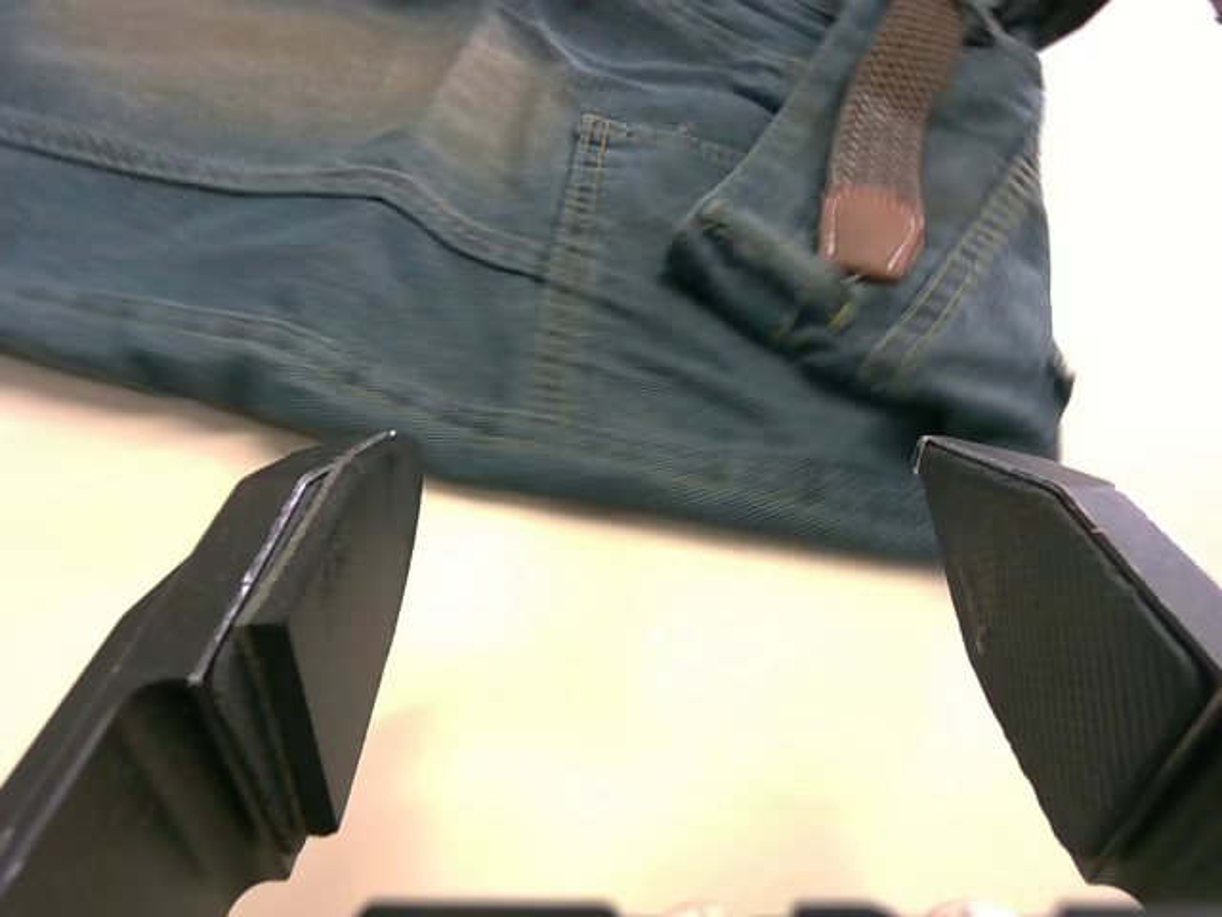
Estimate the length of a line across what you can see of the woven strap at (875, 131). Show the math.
Actual size ≈ 3.1 cm
Opposite edges: (838, 124), (921, 141)
Size in the image = √((921 − 838)² + (141 − 124)²) = 85 px
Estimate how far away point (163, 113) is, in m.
0.21
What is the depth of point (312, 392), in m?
0.16
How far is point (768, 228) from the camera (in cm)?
21.8
